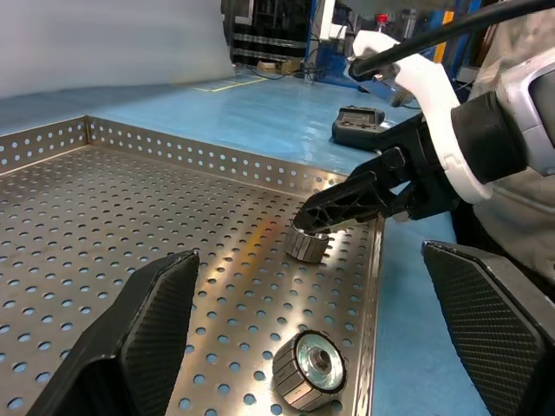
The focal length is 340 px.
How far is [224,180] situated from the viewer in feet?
1.30

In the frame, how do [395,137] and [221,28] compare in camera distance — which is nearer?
[395,137]

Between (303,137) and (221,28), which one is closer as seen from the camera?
(303,137)

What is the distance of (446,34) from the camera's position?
0.15 m

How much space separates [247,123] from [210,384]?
522mm

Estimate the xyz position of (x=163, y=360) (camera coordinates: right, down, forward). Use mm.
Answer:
(-26, 33, 75)

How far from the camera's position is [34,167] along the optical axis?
14.46 inches

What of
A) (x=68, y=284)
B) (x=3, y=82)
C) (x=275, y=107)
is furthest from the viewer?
(x=275, y=107)

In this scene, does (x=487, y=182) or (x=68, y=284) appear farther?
(x=68, y=284)

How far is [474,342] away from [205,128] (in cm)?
55.0

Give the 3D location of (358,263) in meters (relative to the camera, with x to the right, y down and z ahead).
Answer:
(0.067, 0.044, 0.286)

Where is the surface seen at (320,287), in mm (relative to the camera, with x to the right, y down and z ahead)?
(31, 58, 254)

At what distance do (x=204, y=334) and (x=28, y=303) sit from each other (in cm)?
11.1

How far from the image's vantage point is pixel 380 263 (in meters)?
0.26

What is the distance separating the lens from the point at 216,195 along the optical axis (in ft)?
1.20

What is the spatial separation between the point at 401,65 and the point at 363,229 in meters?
0.17

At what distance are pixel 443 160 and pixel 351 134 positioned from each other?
39.9cm

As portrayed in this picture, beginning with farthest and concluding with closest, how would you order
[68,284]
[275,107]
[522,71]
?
[275,107]
[68,284]
[522,71]

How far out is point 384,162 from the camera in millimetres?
204

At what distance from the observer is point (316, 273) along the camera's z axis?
0.27m

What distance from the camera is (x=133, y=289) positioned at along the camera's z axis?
0.07 m

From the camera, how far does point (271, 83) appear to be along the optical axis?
1.07 m

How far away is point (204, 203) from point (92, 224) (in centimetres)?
10.3
